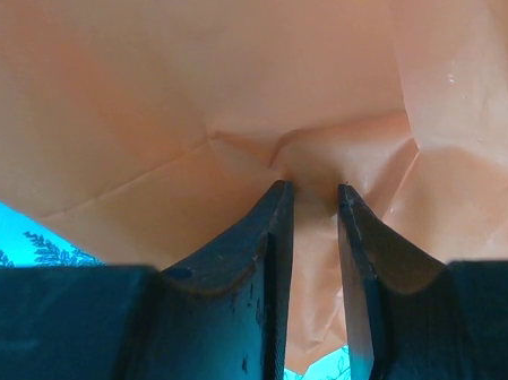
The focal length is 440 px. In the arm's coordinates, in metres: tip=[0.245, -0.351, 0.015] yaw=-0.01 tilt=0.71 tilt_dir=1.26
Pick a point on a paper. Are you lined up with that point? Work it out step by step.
Paper: pixel (182, 37)
Going straight down, the gripper lands at: (313, 191)
Offset right in the image ≈ -0.040 m
Offset up in the image ≈ 0.051 m
Image right, in the arm's axes = (cos(yaw), sin(yaw)) = (cos(-0.01), sin(-0.01)) = (1.000, -0.010)
Image up, in the arm's axes = (-sin(yaw), cos(yaw)) = (0.010, 1.000)
Move = offset right · image right + offset up · image up = -0.040 · (1.000, -0.010) + 0.051 · (0.010, 1.000) = (-0.039, 0.051) m
Goal = tip + move = (0.245, -0.351) + (-0.039, 0.051) = (0.206, -0.300) m
Distance to move = √((-0.039)² + 0.051²) = 0.064 m
Lined up (within 0.02 m)? 0.064 ≥ 0.02, so no
